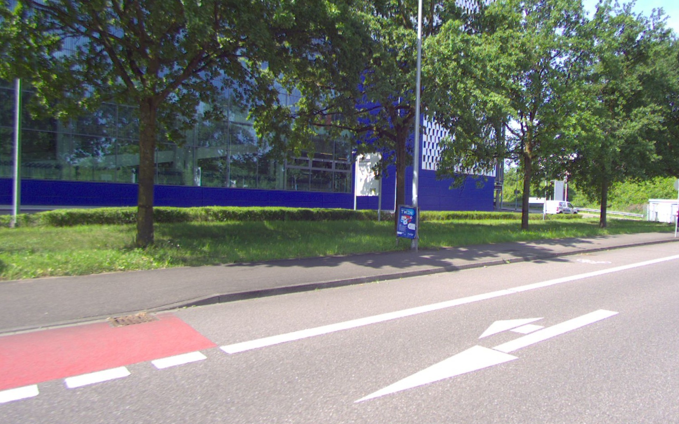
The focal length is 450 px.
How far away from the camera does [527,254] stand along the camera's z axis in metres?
12.8

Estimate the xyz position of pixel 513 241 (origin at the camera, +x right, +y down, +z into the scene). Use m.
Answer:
(6.39, 1.05, 16.10)

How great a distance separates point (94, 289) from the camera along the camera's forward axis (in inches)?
283

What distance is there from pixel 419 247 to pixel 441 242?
1359 millimetres

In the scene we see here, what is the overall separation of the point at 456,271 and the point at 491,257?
88.2 inches

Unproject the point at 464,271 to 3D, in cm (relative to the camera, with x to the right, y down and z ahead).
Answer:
(288, 132, 1019)

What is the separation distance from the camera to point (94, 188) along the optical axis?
30.3 metres

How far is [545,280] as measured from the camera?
29.3 ft

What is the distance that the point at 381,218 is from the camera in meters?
27.3

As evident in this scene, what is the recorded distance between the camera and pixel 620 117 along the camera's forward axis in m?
27.8

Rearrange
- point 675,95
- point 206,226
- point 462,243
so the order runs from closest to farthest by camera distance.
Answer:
point 462,243
point 206,226
point 675,95

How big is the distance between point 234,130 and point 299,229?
1505 inches

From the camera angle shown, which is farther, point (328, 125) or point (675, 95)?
point (675, 95)

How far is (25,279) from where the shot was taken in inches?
299

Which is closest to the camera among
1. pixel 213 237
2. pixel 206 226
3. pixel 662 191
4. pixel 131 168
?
pixel 213 237

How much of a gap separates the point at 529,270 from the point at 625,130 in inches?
856

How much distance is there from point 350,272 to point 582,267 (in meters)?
6.11

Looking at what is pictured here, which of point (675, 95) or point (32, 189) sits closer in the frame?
point (32, 189)

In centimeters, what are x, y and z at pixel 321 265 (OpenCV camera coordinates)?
(-38, 112, 973)

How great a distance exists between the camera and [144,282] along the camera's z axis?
769 centimetres

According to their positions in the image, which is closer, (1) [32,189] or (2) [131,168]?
(1) [32,189]

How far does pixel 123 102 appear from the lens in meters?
16.0

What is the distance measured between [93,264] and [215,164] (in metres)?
47.4
